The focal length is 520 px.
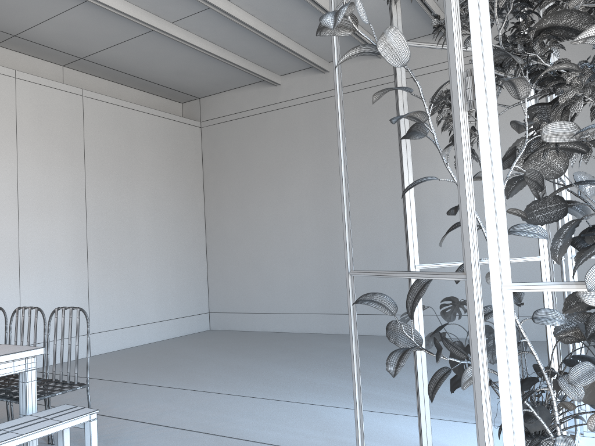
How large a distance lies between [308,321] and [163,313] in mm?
2394

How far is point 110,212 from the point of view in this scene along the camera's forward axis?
777 cm

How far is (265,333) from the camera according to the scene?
8.63 m

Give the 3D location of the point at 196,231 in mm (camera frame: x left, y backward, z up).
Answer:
(1830, -9352, -153)

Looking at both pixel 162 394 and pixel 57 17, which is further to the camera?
pixel 57 17

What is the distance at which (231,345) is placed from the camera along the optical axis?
7530mm

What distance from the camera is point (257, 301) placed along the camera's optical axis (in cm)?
889

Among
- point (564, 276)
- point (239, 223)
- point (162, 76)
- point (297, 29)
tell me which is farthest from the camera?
point (239, 223)

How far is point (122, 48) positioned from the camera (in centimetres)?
730

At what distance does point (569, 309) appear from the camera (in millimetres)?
2446

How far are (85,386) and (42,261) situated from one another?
3943 mm

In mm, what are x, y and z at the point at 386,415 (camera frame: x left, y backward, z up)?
(-678, -3919, -1465)

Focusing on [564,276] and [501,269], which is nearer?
[501,269]

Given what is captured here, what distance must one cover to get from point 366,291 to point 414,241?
215 inches

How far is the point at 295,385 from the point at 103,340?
3.75 meters

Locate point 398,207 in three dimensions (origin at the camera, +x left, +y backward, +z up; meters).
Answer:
(-1.49, -7.59, 0.24)

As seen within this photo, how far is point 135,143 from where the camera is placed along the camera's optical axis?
8.30 m

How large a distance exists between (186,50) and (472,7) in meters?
6.77

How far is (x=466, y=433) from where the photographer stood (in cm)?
345

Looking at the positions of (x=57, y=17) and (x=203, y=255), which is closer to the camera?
(x=57, y=17)

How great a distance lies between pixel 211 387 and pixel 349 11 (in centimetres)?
437

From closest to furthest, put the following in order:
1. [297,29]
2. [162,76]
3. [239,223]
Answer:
[297,29] → [162,76] → [239,223]

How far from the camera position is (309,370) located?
5.63 metres
